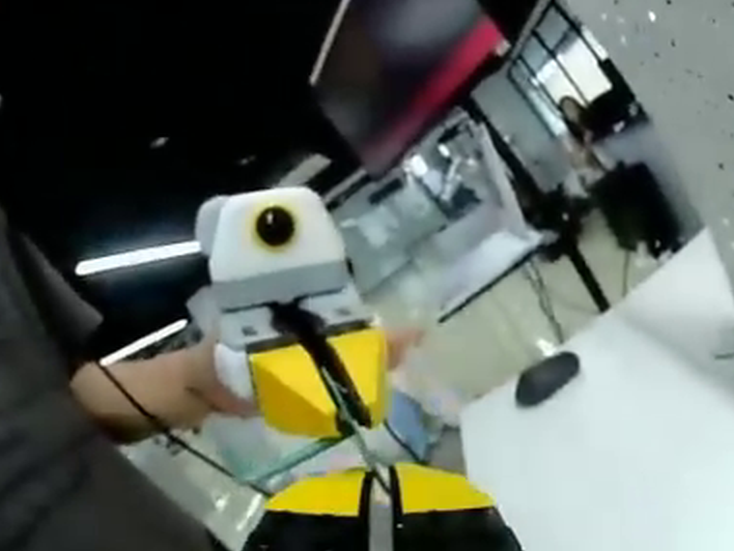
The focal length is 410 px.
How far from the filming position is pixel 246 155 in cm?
383.9

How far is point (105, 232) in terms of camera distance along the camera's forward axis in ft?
10.756

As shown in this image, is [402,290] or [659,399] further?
[402,290]

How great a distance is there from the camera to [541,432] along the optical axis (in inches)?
16.57

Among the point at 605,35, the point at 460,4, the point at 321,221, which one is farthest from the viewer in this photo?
the point at 460,4

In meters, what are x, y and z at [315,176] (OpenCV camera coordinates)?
(-0.766, -1.466, 5.954)

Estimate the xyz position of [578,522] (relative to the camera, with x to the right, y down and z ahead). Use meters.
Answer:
(0.177, 0.210, 0.266)

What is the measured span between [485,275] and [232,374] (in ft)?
2.327

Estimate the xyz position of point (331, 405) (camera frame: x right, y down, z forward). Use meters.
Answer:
(-0.010, 0.036, 0.110)

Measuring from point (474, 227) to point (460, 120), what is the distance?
1.657 meters

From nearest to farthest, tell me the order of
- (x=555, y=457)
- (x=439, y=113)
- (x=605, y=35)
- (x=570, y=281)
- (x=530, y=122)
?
1. (x=605, y=35)
2. (x=555, y=457)
3. (x=439, y=113)
4. (x=570, y=281)
5. (x=530, y=122)

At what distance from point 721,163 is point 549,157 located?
16.286 ft

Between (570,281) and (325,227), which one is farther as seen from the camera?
(570,281)

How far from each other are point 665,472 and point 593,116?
2953 millimetres

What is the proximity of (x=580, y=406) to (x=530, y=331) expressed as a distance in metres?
2.524

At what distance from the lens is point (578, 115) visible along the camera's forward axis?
2.604 m

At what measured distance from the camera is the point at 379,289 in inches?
208.41

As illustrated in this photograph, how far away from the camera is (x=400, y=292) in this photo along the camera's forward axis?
5.070 meters

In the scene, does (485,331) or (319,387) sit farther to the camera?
(485,331)

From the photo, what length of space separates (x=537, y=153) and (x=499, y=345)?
3.000m

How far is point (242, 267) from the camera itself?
0.214 metres

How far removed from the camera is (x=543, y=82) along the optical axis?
4.973 m

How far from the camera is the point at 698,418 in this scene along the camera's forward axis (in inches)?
10.14
